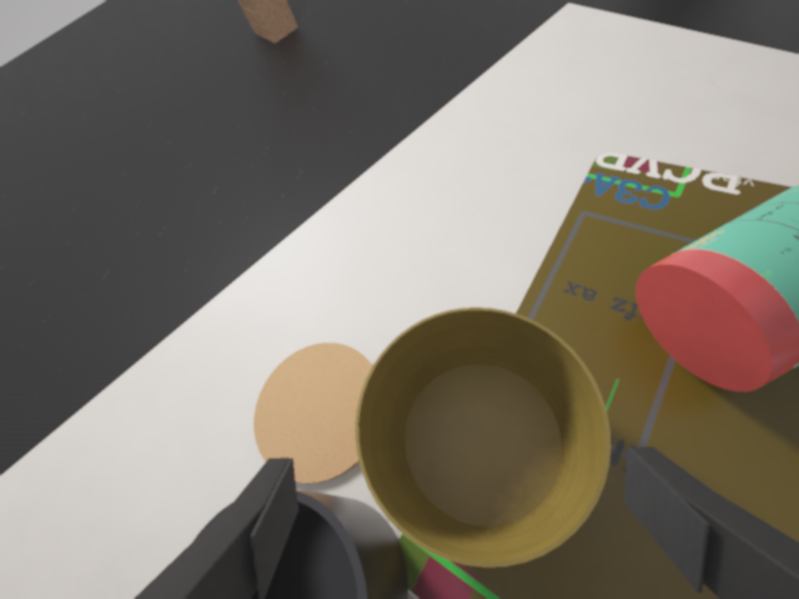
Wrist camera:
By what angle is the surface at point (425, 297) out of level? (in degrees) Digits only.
0
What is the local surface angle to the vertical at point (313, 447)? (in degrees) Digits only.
90
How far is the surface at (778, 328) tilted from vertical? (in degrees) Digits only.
55
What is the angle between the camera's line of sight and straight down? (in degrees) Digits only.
32
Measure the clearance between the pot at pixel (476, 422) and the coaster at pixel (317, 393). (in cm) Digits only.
1.4
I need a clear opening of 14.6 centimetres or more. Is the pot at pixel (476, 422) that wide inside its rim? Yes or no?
no
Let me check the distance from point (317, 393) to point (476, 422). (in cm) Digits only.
10.2
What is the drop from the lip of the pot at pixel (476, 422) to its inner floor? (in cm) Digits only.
5.5
